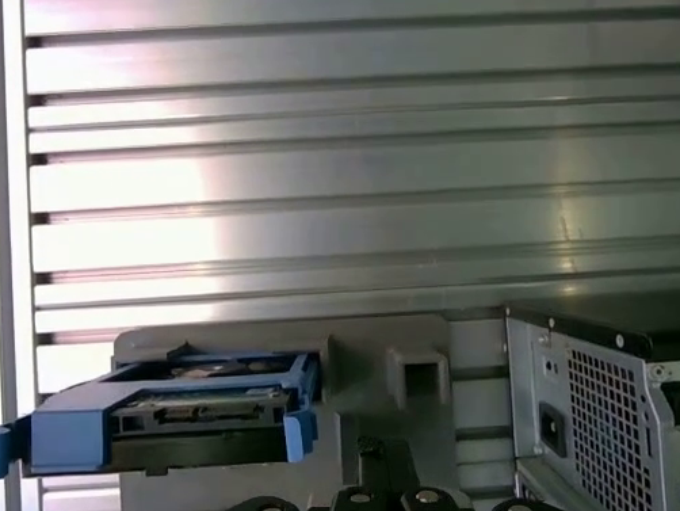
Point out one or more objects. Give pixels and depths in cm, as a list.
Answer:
- disk (176, 411): 20.3 cm

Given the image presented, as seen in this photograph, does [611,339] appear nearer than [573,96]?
Yes

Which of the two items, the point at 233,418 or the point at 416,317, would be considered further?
the point at 416,317

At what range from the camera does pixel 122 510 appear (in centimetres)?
34.5

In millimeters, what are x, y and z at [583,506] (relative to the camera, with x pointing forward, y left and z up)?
(270, -124, -128)

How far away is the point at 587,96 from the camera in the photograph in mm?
359

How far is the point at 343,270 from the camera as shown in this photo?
1.168ft

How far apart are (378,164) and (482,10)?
128 mm

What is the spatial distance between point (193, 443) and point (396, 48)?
0.278 meters

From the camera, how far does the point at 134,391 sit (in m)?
0.228

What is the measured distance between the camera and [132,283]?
14.01 inches

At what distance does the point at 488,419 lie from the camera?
1.162ft

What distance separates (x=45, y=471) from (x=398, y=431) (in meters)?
0.214

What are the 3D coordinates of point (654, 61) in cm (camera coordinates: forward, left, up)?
(35.9, -21.7, 13.4)

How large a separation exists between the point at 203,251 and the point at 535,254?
22.1 cm

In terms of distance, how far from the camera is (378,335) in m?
0.350

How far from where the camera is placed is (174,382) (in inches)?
9.68
